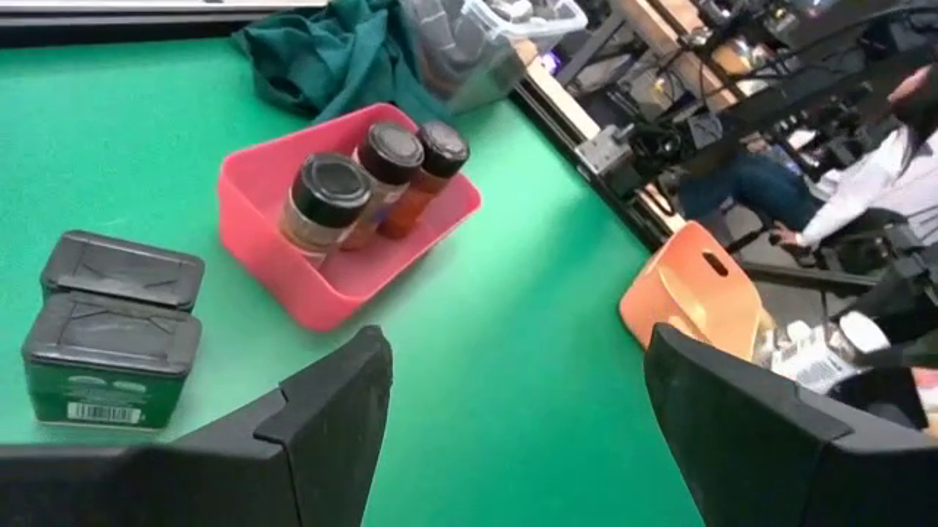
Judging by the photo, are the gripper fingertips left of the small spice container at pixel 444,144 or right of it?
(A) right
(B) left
A
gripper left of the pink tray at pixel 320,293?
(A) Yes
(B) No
B
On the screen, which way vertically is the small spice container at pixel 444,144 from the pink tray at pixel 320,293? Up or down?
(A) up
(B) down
A
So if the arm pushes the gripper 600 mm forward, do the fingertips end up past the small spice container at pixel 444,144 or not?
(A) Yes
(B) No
A
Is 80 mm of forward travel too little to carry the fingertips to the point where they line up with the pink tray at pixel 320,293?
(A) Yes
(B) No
A
